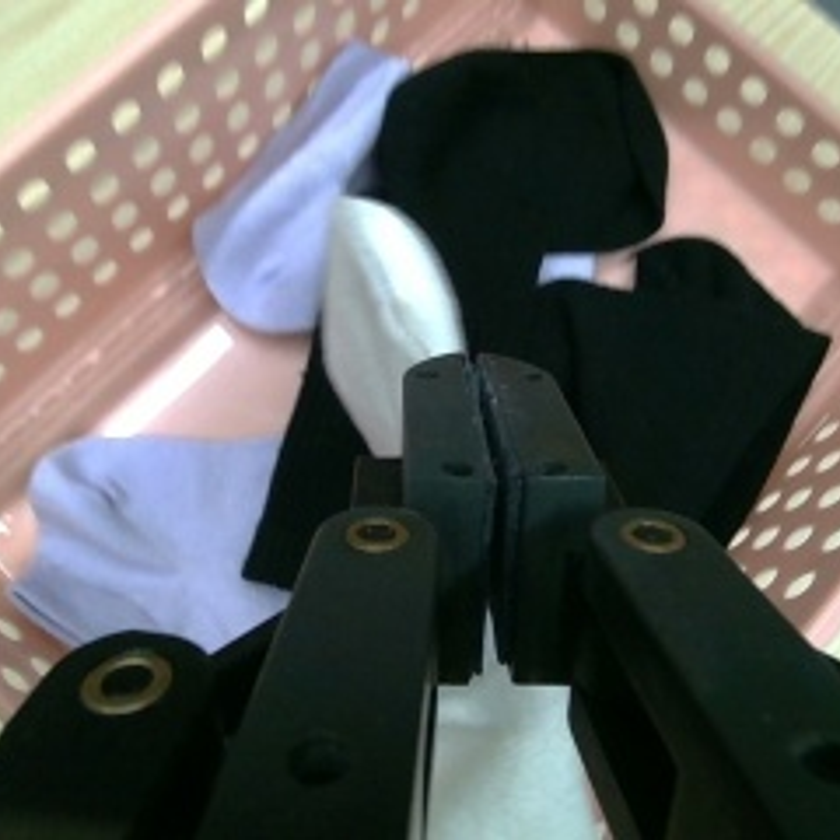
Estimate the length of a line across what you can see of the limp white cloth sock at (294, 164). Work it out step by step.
Real size ≈ 8.9 cm
Edges: (237, 318), (336, 56)
Size in pixels = √((336 - 237)² + (318 - 56)²) = 280 px
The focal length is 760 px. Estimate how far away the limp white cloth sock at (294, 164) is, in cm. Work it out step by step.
Depth = focal length × real size / size in pixels = 760 × 8.9 / 280 = 24.2 cm
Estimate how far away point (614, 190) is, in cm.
25.5
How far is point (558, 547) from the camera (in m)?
0.085
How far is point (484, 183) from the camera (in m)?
0.246
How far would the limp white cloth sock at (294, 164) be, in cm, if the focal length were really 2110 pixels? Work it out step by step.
Depth = focal length × real size / size in pixels = 2110 × 8.9 / 280 = 67.1 cm
